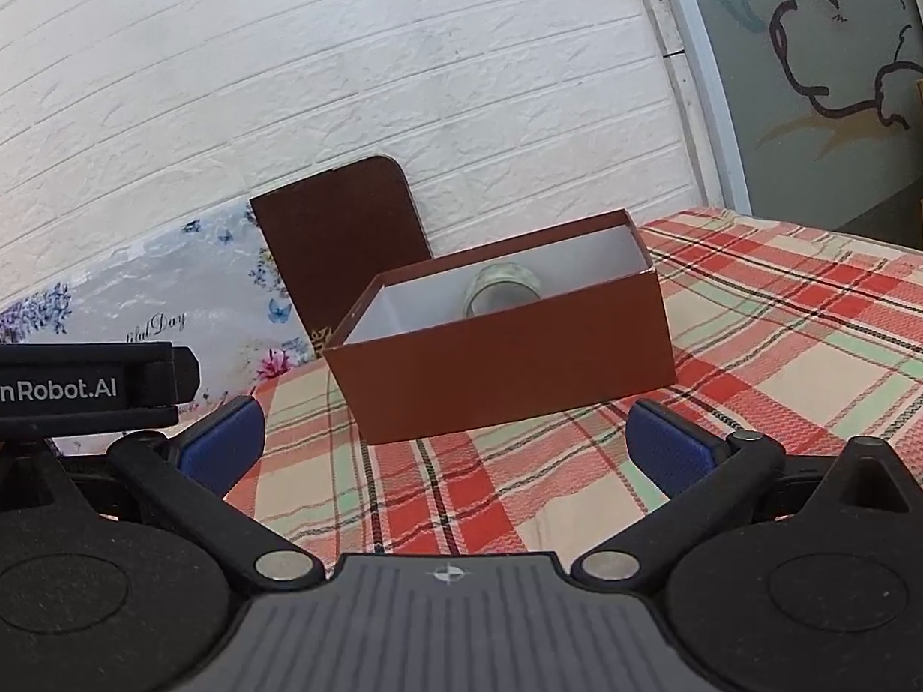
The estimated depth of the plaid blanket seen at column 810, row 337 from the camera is 38 centimetres.
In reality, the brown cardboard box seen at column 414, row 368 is 28 centimetres wide.
